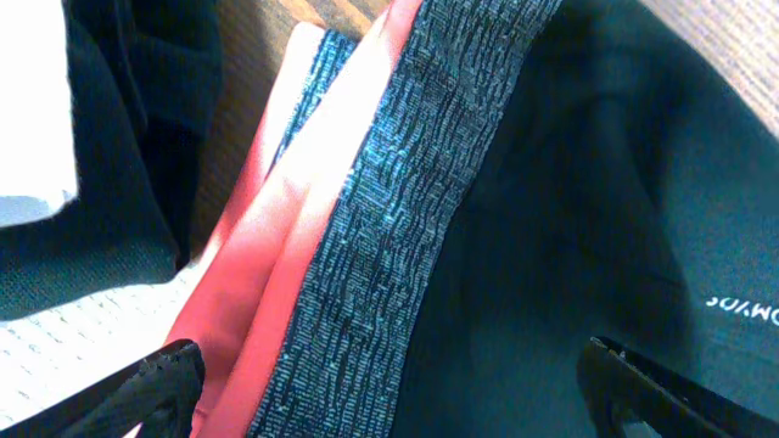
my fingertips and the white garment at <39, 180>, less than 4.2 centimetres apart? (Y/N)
N
